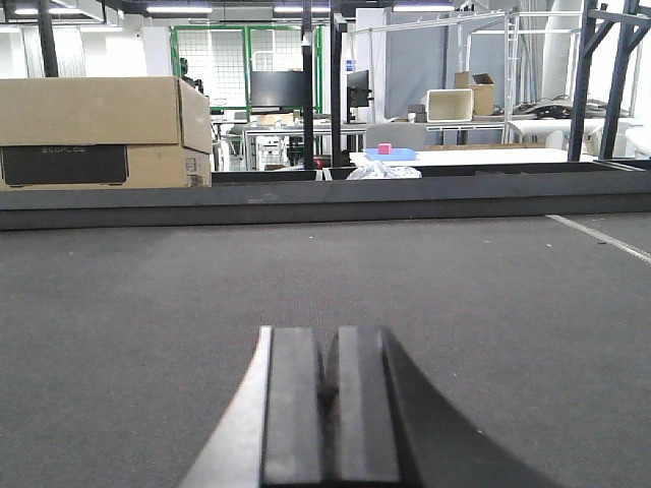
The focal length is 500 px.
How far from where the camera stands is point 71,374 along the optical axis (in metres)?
0.47

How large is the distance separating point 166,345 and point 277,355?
455 mm

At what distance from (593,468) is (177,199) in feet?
2.75

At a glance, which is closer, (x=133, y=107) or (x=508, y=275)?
(x=508, y=275)

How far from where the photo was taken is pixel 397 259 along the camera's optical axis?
2.522 feet

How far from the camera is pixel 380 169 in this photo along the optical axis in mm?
1833

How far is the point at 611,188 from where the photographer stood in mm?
1036

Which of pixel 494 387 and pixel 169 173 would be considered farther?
pixel 169 173

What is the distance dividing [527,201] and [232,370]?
78.3 centimetres

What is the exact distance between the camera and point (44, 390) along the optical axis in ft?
1.45

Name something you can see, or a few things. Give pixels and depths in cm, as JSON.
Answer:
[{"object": "cardboard box", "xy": [93, 126], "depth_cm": 99.7}]

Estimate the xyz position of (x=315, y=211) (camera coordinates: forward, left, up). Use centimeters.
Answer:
(101.5, 1.4, 3.3)

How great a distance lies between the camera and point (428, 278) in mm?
688

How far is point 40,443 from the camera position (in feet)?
1.22

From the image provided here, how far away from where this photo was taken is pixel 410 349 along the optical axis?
496 millimetres

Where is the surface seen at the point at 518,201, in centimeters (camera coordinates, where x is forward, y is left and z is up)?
(103.8, -39.9, 5.4)

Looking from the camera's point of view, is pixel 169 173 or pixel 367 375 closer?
pixel 367 375

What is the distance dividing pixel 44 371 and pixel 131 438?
156 millimetres
